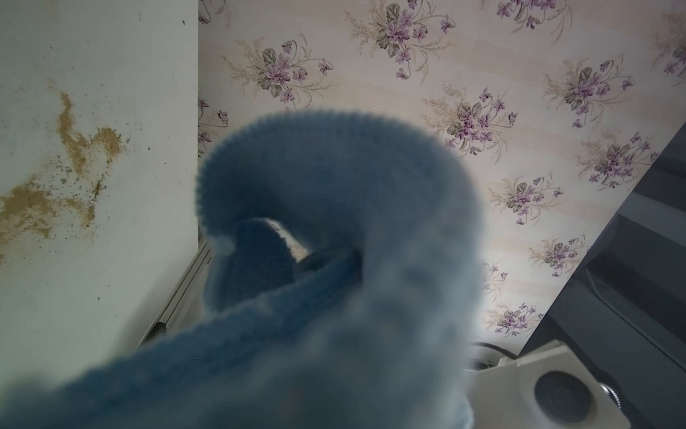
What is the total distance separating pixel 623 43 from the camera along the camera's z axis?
49.6 centimetres

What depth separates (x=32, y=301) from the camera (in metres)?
0.18

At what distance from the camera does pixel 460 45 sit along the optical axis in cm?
47.3

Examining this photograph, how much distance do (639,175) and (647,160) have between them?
0.03m

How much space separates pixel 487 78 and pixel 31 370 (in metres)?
0.68

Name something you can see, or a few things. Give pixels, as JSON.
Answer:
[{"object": "cloth", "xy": [332, 271]}]

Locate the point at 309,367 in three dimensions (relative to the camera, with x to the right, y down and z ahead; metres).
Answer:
(-0.010, 0.041, 0.076)

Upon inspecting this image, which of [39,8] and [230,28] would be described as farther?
[230,28]

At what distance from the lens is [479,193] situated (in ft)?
1.99

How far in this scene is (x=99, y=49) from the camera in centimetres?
19.8

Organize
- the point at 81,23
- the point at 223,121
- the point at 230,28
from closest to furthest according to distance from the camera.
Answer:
the point at 81,23 < the point at 230,28 < the point at 223,121

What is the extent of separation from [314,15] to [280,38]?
0.216ft

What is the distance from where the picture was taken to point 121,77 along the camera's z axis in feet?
0.74

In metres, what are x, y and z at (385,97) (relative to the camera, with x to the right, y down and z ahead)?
(0.079, -0.204, 0.497)

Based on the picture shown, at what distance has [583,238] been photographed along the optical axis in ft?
2.27

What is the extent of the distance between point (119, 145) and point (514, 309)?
940mm

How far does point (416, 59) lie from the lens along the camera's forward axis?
1.559 feet

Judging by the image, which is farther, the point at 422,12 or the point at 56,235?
the point at 422,12
